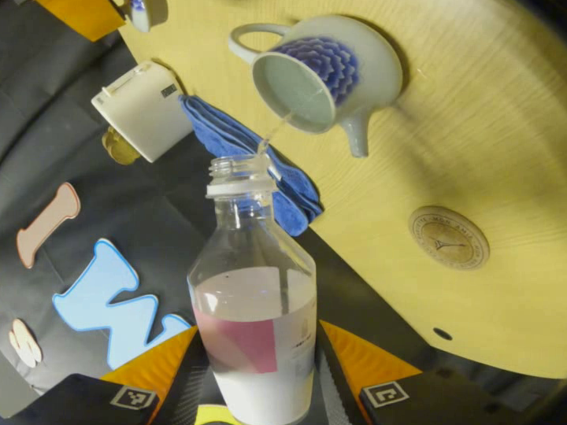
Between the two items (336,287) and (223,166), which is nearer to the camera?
(223,166)

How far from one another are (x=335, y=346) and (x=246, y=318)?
52mm

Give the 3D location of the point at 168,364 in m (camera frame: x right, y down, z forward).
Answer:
(-0.049, 0.077, 0.084)

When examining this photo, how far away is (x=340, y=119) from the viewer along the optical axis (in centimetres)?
14.8

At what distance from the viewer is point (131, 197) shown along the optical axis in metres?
0.543

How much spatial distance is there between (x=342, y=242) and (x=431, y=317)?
0.975ft

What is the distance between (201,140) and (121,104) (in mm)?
220

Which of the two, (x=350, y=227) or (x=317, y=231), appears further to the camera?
(x=317, y=231)

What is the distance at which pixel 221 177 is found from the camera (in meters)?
0.103

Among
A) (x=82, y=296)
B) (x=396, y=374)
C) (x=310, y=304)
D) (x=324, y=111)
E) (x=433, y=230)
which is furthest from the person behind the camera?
(x=82, y=296)

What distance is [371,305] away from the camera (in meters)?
0.534

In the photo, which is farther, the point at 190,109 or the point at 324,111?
the point at 190,109

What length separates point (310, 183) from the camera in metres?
0.415

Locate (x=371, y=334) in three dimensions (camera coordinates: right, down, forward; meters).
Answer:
(0.220, 0.324, 0.513)

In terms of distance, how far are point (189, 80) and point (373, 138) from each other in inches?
15.03

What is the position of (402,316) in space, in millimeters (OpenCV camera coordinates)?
(309, 292, 537)

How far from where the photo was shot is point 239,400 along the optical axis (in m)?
0.103

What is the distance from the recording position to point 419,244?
321 millimetres

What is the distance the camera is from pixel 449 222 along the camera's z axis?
24.0 cm

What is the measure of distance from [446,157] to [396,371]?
0.195 m

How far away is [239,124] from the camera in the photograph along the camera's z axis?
0.421 m

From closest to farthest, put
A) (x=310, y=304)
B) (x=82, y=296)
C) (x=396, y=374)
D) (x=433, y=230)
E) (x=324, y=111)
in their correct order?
(x=396, y=374)
(x=310, y=304)
(x=324, y=111)
(x=433, y=230)
(x=82, y=296)

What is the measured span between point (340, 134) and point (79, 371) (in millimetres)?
903
